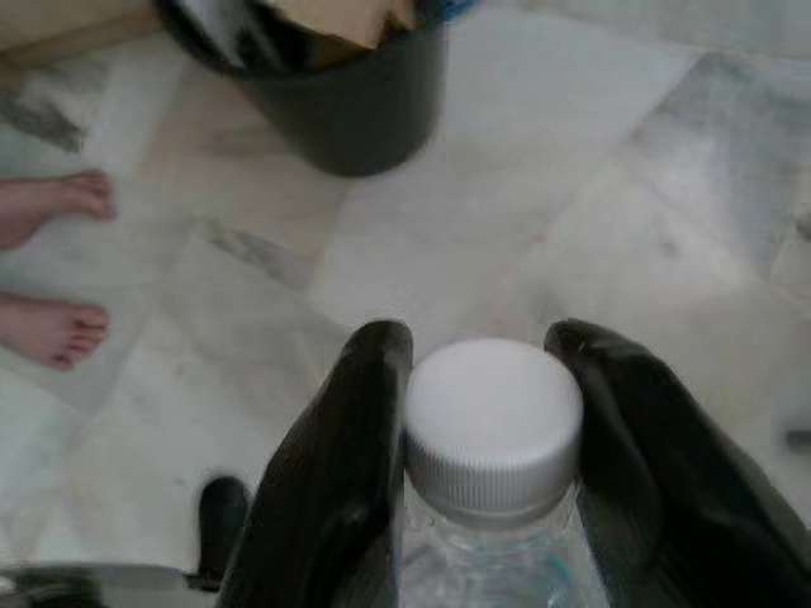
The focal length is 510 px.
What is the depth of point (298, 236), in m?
0.734
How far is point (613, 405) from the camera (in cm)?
6.7
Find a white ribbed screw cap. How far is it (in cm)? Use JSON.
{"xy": [493, 432], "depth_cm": 7.1}
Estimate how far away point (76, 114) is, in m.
0.840
